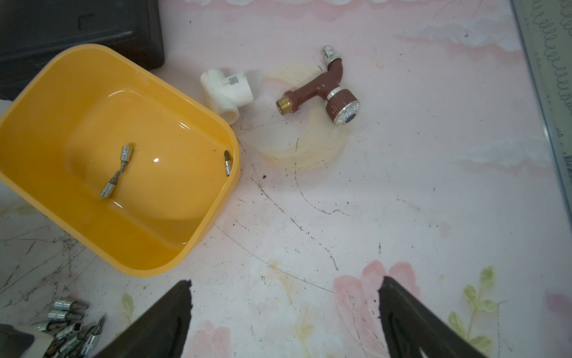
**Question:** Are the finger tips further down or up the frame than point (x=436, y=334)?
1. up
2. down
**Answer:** 1

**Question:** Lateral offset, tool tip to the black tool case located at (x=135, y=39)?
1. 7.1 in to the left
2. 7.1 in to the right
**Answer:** 1

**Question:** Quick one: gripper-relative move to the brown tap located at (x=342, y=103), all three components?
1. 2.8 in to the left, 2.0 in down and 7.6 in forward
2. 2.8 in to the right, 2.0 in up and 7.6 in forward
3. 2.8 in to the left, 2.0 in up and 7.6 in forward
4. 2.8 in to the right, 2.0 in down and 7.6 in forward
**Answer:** 2

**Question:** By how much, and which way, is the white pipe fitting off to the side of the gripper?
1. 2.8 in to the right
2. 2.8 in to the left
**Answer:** 2

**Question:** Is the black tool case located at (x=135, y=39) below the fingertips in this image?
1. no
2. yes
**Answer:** 1

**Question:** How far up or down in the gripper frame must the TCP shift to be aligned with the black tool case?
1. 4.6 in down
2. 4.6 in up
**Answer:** 2

